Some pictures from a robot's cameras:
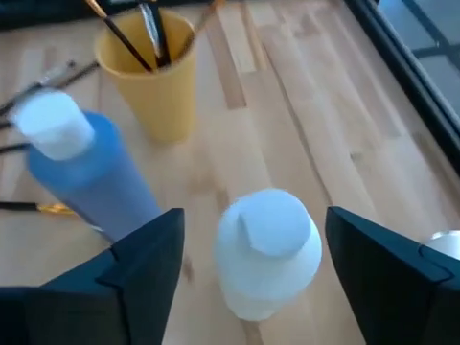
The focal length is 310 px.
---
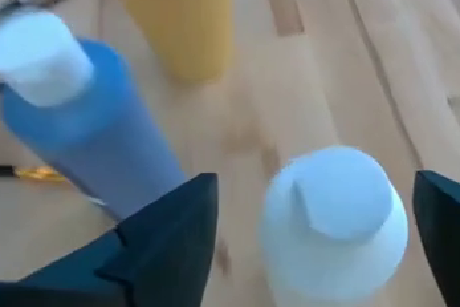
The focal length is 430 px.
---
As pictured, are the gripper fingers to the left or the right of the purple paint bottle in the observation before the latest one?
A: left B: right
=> B
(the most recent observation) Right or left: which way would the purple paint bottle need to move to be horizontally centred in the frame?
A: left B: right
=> B
